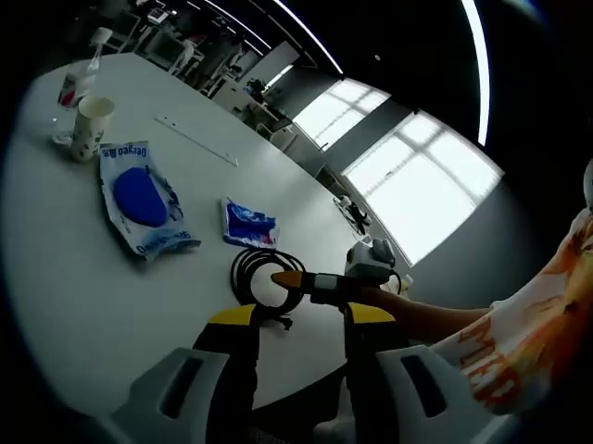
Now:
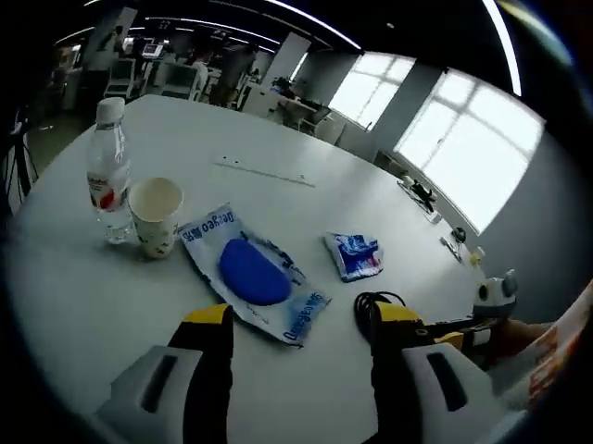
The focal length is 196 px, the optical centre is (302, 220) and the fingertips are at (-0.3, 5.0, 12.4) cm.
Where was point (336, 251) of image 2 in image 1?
[224, 209]
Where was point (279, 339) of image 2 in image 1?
[131, 248]
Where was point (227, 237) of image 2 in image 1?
[133, 164]
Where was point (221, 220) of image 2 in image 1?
[135, 151]
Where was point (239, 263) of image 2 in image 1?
[132, 184]
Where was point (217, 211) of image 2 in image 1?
[135, 143]
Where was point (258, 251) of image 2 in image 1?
[152, 183]
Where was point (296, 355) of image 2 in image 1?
[144, 277]
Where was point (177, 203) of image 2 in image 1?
[107, 113]
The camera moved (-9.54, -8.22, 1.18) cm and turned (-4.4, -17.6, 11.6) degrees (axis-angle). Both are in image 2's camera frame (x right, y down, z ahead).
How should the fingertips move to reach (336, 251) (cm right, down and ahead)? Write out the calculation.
Same point in image 1: (224, 209)
Lens distortion: too large to triangulate
Depth by eye ≈ 34.0 cm
Right of the camera ≈ 6.0 cm
Down from the camera ≈ 5.5 cm
From the fingertips = (right, down, depth) - fingertips = (6.0, 5.5, 34.0) - (-0.3, 5.0, 12.4) = (6.3, 0.5, 21.6) cm
Between the fingers? no
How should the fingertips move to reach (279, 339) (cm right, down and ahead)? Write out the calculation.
Same point in image 1: (131, 248)
Lens distortion: large, but it mostly cancels out here
Without the rotation = (131, 248) rotated by (4.4, 17.6, -11.6) degrees = (223, 251)
Parallax in y = 251 - 339 = -88 px
Pixels from centre = 251 - 220 = 31 px
Depth = (focal length · move down - pixels from centre · move ahead) / parallax = (196 · (-8.22) - 31 · 1.18) / (-88) = (-1611.12 - 36.58) / (-88) = -1647.7 / (-88) = 18.7 cm
Right of the camera ≈ -2.6 cm
Down from the camera ≈ 13.1 cm
From the fingertips = (right, down, depth) - fingertips = (-2.6, 13.1, 18.7) - (-0.3, 5.0, 12.4) = (-2.3, 8.1, 6.3) cm
Between the fingers? no
